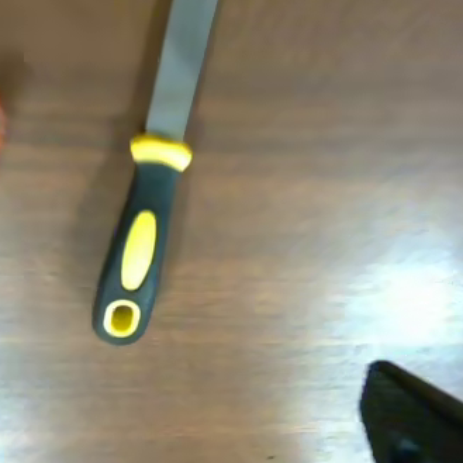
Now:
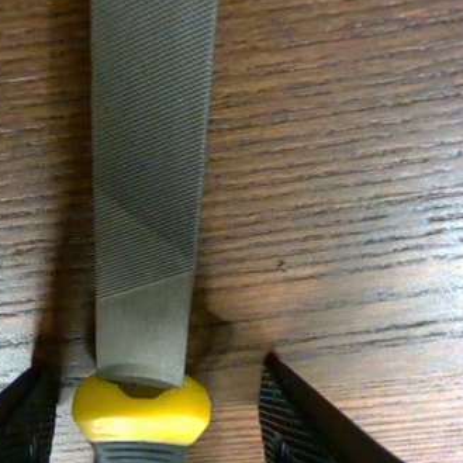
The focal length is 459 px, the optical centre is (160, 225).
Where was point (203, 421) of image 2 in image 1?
[187, 159]
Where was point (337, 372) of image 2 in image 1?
[252, 161]
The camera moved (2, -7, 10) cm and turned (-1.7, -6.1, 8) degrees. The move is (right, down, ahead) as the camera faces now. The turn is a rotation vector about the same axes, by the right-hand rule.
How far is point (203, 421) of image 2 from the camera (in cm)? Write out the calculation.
Same point in image 1: (187, 159)
Lens distortion: small
With the camera's turn undone = (187, 159) rotated by (1.7, 6.1, -8) degrees = (226, 138)
Parallax in y = 138 - 421 = -283 px
Pixels from centre = 138 - 225 = -87 px
Depth = (focal length * move down - pixels from centre * move ahead) / parallax = (459 * (-7) - (-87) * 10) / (-283) = (-3213 - (-870)) / (-283) = -2343 / (-283) = 8.3 cm
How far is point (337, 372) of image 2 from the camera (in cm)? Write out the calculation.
Same point in image 1: (252, 161)
Lens distortion: small
With the camera's turn undone = (252, 161) rotated by (1.7, 6.1, -8) degrees = (293, 129)
Parallax in y = 129 - 372 = -243 px
Pixels from centre = 129 - 225 = -96 px
Depth = (focal length * move down - pixels from centre * move ahead) / parallax = (459 * (-7) - (-96) * 10) / (-243) = (-3213 - (-960)) / (-243) = -2253 / (-243) = 9.3 cm
